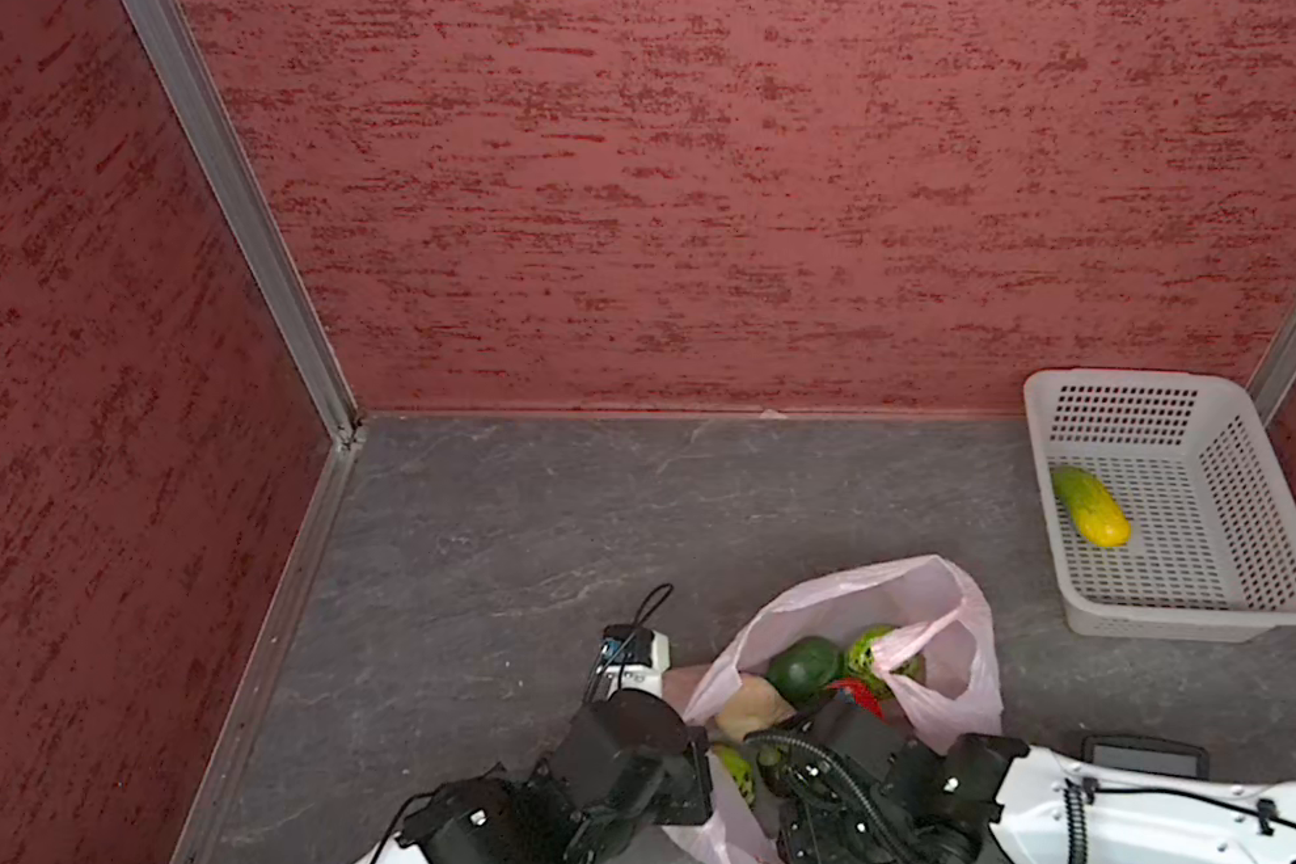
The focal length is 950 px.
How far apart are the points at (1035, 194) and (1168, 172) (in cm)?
14.0
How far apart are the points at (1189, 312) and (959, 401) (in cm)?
29.4
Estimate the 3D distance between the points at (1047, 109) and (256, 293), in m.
0.883
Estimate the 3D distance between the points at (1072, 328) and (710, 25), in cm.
56.6
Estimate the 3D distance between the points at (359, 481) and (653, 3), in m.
0.668
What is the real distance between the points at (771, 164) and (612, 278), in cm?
23.4
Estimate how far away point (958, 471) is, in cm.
119.2
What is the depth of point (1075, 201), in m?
1.027
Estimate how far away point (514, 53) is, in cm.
89.8
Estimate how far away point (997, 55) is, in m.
0.904
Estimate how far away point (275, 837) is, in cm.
88.3
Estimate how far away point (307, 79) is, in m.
0.931
